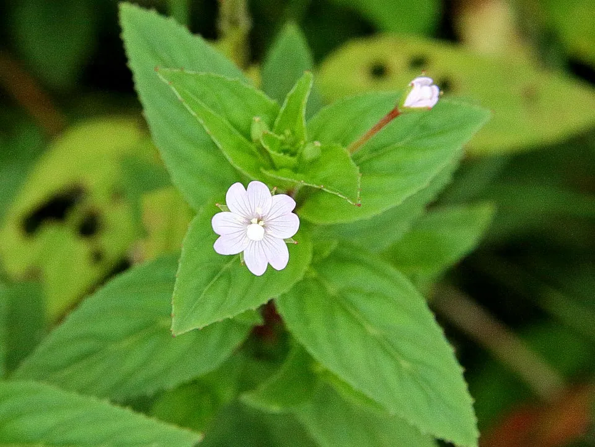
The Euclidean distance from the white flower at column 256, row 226 to the leaf pair at column 267, row 152 measures 11 mm.
Straight-line distance, the pointed leaf at column 130, row 339 to the reddish stem at column 374, row 130: 40 mm.
The Euclidean distance from the surface at column 145, row 371 to the surface at column 516, row 95 measures 92 mm.
The reddish stem at column 374, row 130 lies at roughly 106 mm from the camera.
The camera sees the white flower at column 256, row 226 at a depth of 99 mm.
In the comparison between the surface at column 516, row 95 and the pointed leaf at column 130, row 339, the closer to the camera is the pointed leaf at column 130, row 339.
From where the picture was taken, the leaf pair at column 267, row 152 is about 107 mm away.
From the lens, the surface at column 244, row 226 is about 100 mm away.
